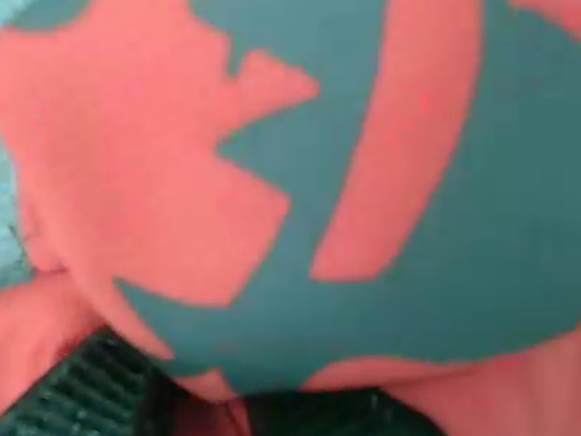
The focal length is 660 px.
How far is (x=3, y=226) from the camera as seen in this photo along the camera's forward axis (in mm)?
118

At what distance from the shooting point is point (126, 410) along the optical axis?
0.091 m

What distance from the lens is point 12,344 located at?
10.7cm

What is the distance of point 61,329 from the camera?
0.108 metres

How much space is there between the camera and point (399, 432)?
0.092 m
